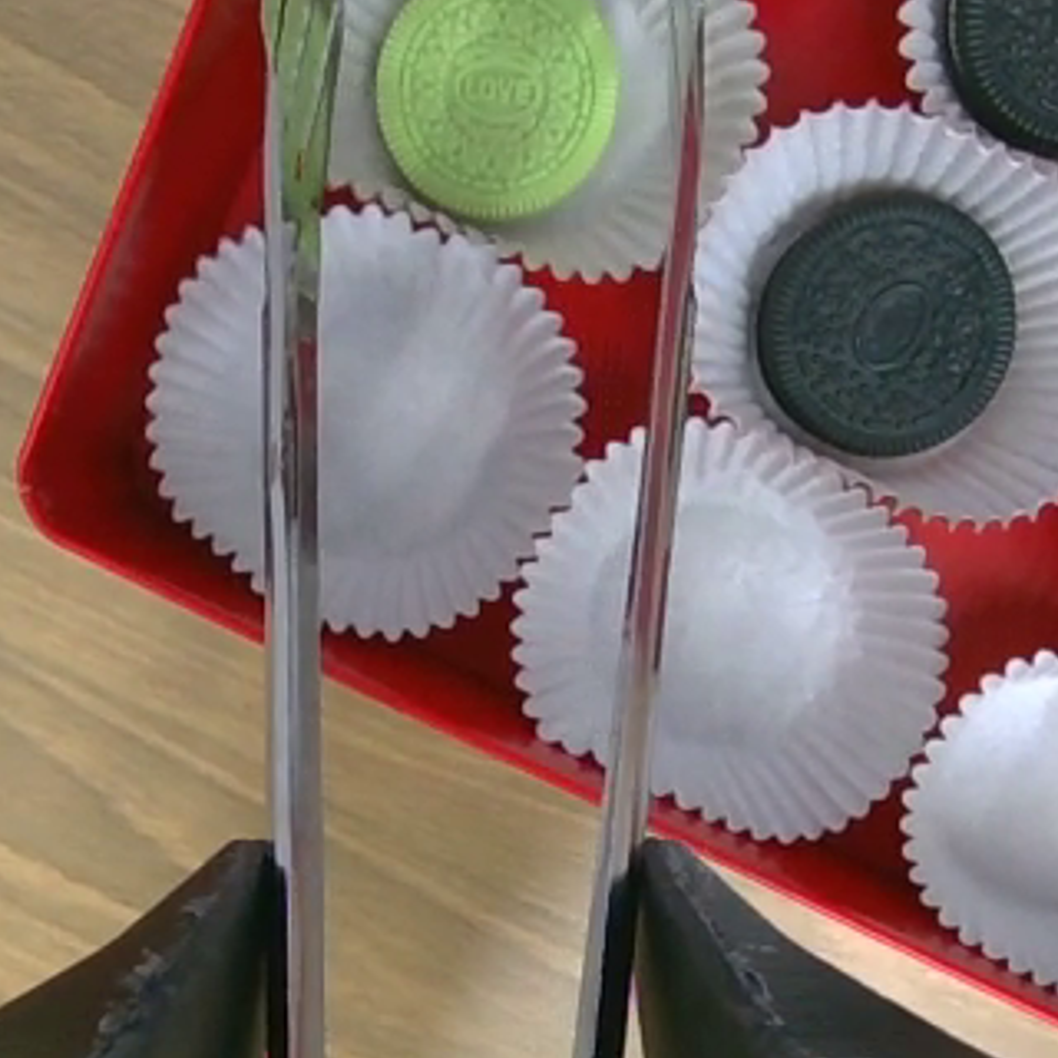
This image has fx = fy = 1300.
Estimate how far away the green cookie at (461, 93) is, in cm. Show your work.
Physical size ≈ 4.2 cm
Endpoints: (375, 108), (616, 68)
Size in pixels = √((616 - 375)² + (108 - 68)²) = 244 px
Distance = focal length × physical size / size in pixels = 1300 × 4.2 / 244 = 22.4 cm
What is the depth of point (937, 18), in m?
0.213
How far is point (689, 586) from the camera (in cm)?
24.9
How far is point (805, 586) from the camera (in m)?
0.247
